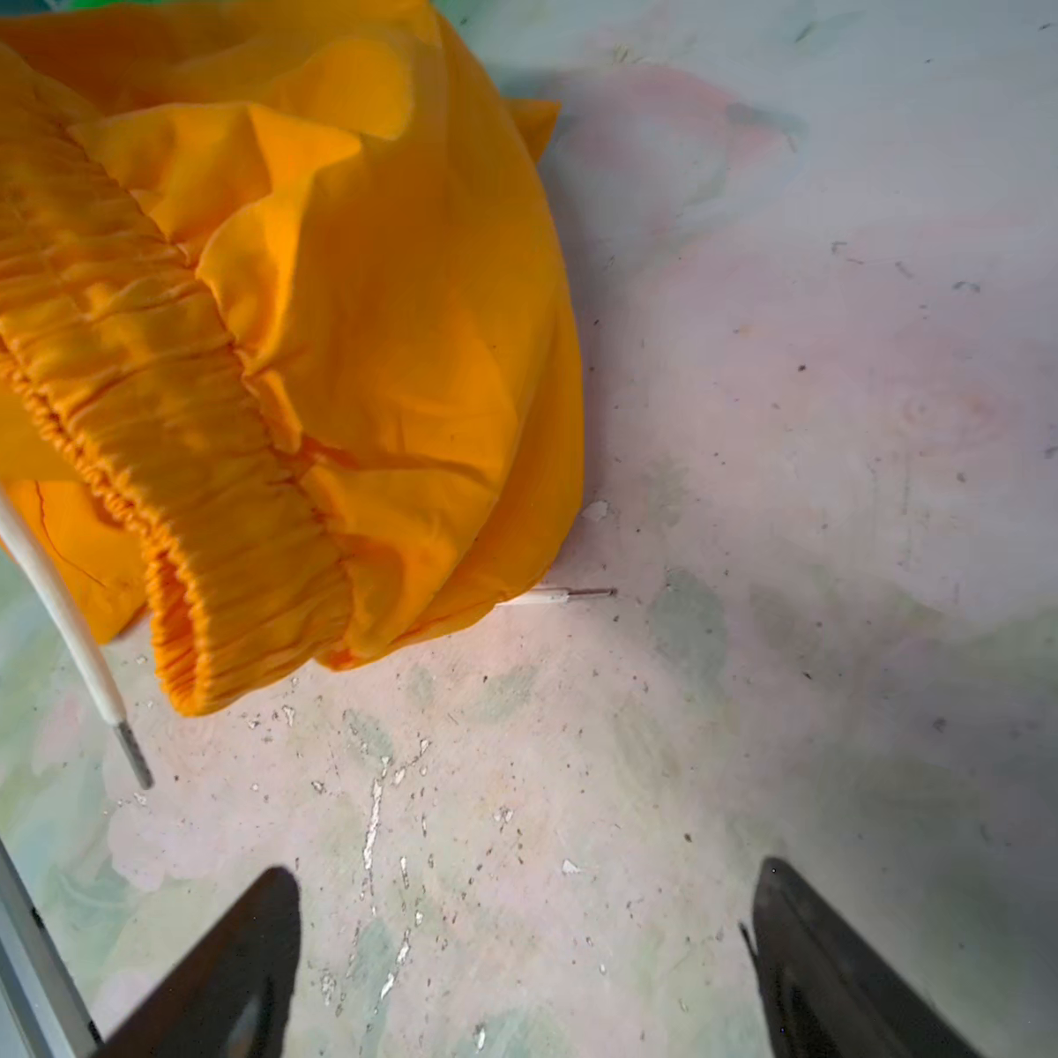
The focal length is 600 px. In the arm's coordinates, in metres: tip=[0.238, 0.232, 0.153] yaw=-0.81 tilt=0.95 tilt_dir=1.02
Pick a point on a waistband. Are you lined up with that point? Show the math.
Waistband: pixel (131, 368)
Where the gripper would land if lowered vertically: (638, 864)
Error right in the picture ≈ -0.068 m
Error up in the picture ≈ 0.090 m
Picture right, in the arm's axes = (cos(yaw), sin(yaw)) = (cos(-0.81), sin(-0.81)) = (0.689, -0.724)
Picture up, in the arm's axes = (-sin(yaw), cos(yaw)) = (0.724, 0.689)
Move = error right × picture right + error up × picture up = -0.068 × (0.689, -0.724) + 0.090 × (0.724, 0.689) = (0.018, 0.111) m
New position = tip + move = (0.238, 0.232) + (0.018, 0.111) = (0.256, 0.343) m
Length of the move = √(0.018² + 0.111²) = 0.112 m
Lined up (within 0.02 m)? 0.112 ≥ 0.02, so no
